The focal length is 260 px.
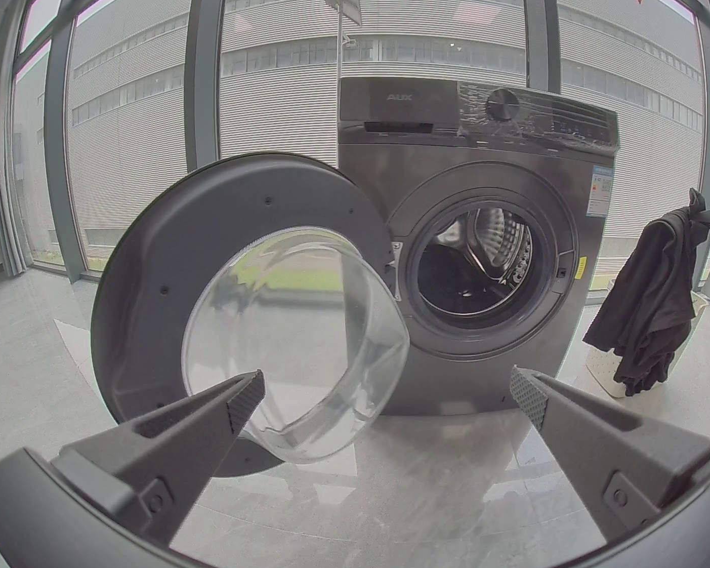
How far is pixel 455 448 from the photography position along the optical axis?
62.5cm

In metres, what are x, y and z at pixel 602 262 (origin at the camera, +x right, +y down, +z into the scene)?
(1.369, -0.067, 1.088)

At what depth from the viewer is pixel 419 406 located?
0.696 meters

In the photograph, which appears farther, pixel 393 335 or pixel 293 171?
pixel 393 335

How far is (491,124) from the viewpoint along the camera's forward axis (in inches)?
14.33

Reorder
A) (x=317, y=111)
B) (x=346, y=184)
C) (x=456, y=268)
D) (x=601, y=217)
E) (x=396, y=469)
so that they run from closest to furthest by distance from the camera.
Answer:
(x=346, y=184) < (x=601, y=217) < (x=396, y=469) < (x=456, y=268) < (x=317, y=111)

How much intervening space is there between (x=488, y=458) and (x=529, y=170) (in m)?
0.700

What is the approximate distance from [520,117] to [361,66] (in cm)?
82.4

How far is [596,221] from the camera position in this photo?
418 millimetres

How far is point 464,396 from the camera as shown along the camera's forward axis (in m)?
0.664

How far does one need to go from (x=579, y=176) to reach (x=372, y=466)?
81.5 centimetres

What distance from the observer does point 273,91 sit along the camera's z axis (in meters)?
0.940

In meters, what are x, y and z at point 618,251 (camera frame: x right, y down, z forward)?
(1.469, -0.124, 1.044)

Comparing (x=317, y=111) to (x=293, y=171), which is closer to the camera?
(x=293, y=171)

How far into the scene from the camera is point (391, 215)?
0.474m

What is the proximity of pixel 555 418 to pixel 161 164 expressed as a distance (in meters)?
1.556

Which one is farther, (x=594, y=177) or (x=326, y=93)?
(x=326, y=93)

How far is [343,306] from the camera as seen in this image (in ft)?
1.194

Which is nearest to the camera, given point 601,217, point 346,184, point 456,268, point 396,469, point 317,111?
point 346,184

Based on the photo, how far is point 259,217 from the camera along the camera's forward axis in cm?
25.4

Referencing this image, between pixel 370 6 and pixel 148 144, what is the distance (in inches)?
48.83

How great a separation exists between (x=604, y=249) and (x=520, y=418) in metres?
1.110

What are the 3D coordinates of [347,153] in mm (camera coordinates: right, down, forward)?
(-17, -230, 431)
